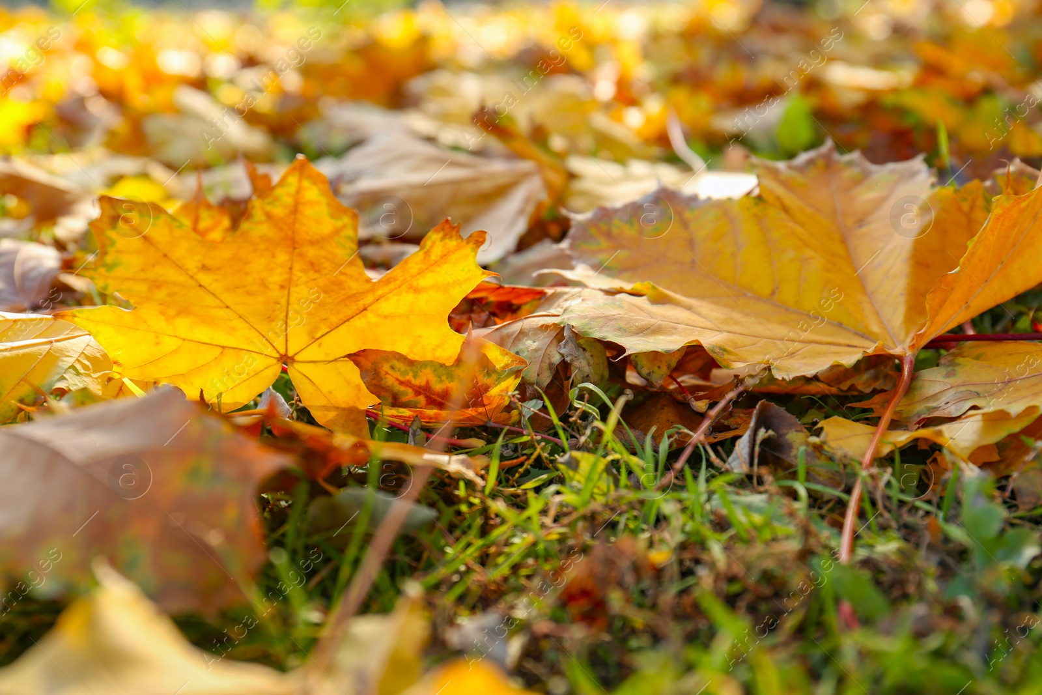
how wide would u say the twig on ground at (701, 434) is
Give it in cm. about 0.3 cm
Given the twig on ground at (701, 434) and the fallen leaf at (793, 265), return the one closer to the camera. the twig on ground
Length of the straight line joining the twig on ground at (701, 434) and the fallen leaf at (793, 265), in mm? about 78 mm
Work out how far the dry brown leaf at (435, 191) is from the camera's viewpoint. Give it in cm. about 45.4 cm
